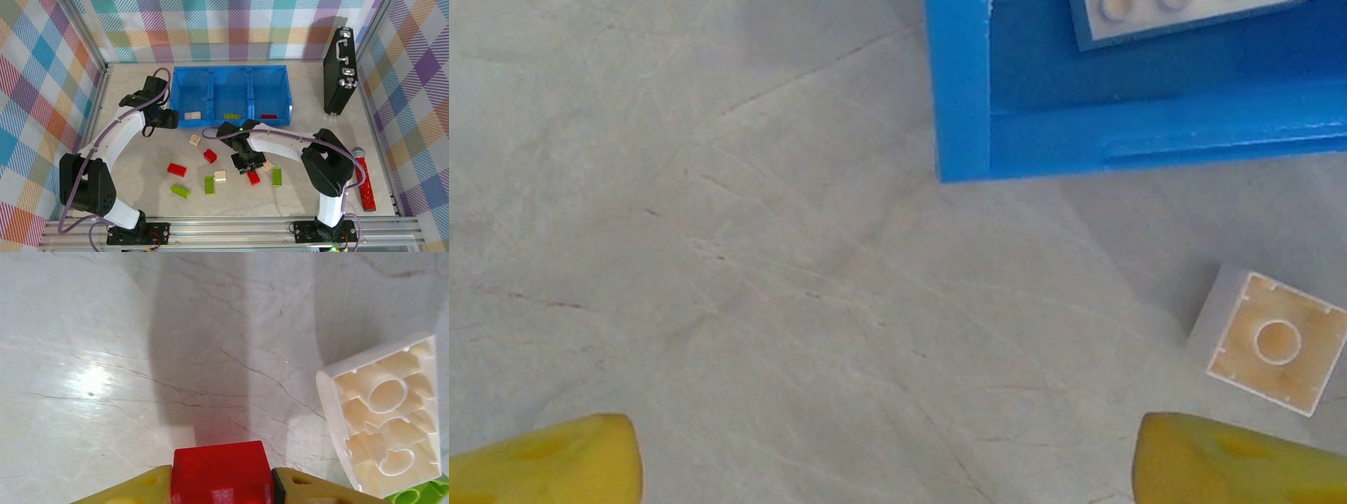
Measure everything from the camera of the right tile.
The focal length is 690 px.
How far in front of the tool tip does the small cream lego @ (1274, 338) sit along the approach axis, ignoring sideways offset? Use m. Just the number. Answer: 0.087
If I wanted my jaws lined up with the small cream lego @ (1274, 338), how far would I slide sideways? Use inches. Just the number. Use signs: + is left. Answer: -4.3
